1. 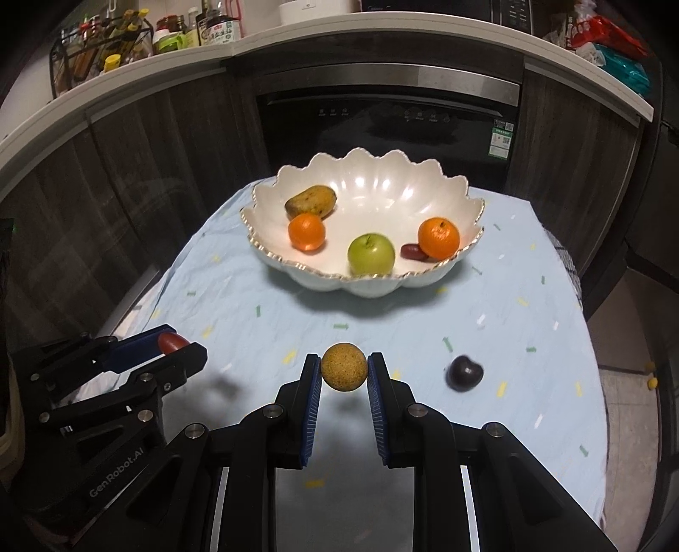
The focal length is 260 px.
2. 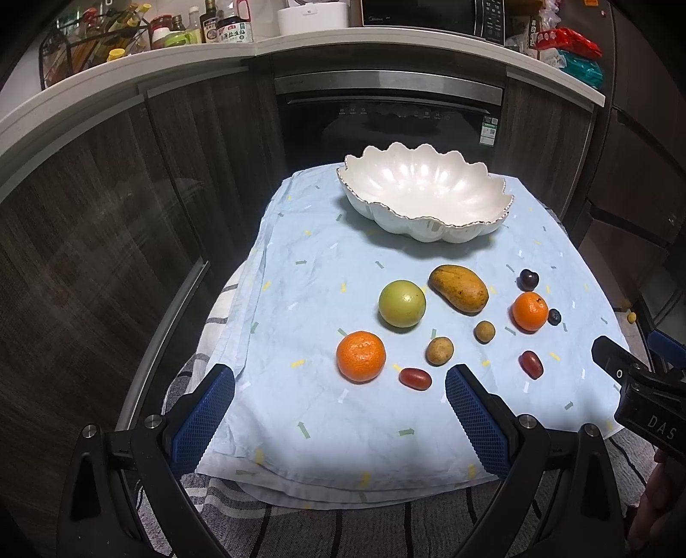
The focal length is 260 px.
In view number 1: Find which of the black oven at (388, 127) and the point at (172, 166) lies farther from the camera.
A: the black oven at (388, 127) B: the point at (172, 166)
A
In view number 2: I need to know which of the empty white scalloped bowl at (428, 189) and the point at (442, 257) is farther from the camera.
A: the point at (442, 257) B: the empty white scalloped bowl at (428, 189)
B
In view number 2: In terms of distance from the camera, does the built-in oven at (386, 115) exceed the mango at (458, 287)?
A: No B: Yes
B
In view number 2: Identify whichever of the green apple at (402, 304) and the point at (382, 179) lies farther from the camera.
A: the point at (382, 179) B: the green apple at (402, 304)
A
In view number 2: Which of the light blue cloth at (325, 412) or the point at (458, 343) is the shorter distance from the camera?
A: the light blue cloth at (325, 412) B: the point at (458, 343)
A
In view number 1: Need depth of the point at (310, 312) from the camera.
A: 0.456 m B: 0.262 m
B
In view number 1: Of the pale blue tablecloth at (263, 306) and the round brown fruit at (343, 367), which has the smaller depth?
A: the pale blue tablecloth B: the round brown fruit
B
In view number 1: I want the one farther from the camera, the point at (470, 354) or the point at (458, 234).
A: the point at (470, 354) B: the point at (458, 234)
B
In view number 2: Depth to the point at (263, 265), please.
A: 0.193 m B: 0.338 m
B
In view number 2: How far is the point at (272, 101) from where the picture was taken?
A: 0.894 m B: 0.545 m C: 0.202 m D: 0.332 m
B
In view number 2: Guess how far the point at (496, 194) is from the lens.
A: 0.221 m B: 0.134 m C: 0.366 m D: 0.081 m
C
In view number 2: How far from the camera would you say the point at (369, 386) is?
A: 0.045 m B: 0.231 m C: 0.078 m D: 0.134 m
B
